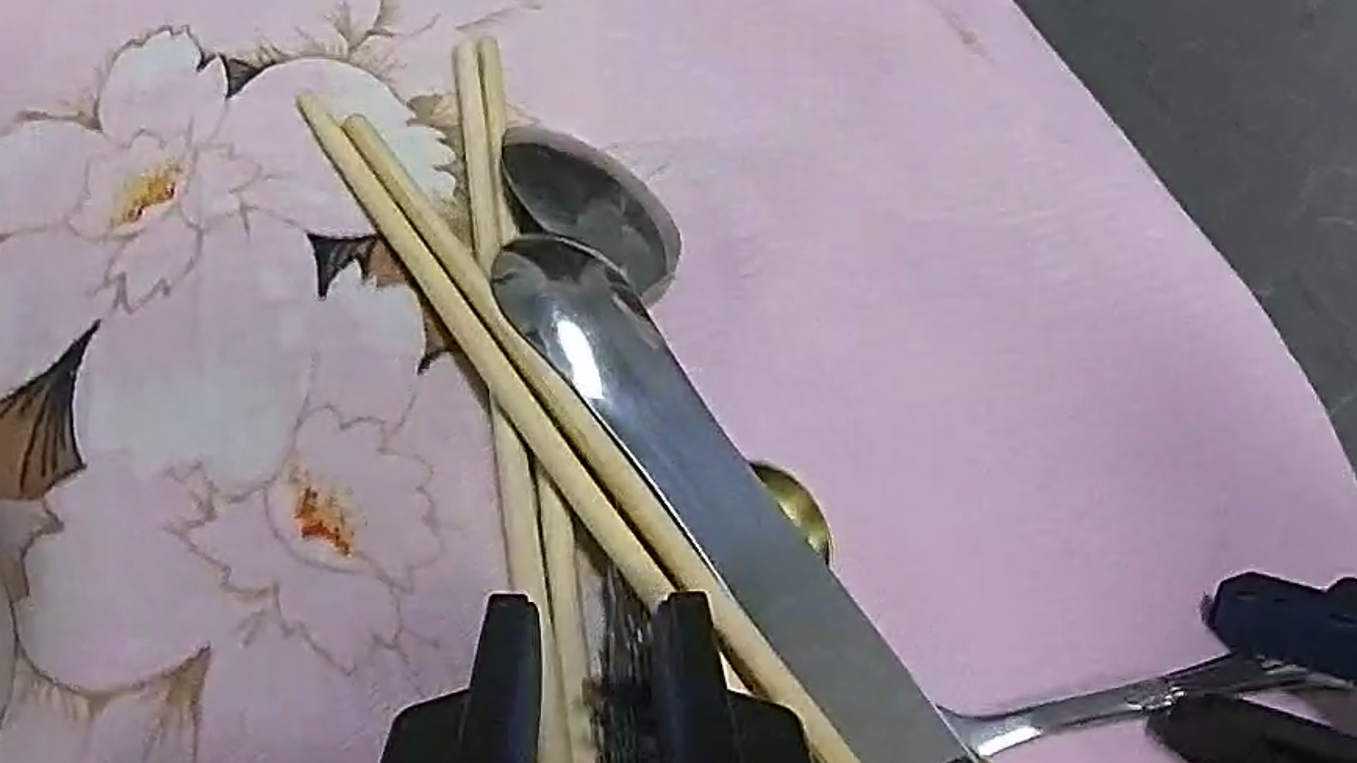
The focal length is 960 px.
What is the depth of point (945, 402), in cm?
17.6
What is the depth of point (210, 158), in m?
0.167
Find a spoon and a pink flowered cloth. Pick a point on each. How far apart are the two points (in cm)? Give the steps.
Spoon: pixel (590, 211), depth: about 18.1 cm
Pink flowered cloth: pixel (973, 204), depth: about 21.7 cm
Difference in the image plane: about 9.4 cm
Depth difference = 21.7 - 18.1 = 3.6 cm
Distance = sqrt(difference in the image plane^2 + depth difference^2) = sqrt(9.4^2 + 3.6^2) = 10.1 cm
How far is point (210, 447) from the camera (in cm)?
13.3
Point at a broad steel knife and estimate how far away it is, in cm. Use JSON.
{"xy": [738, 516], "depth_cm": 14.7}
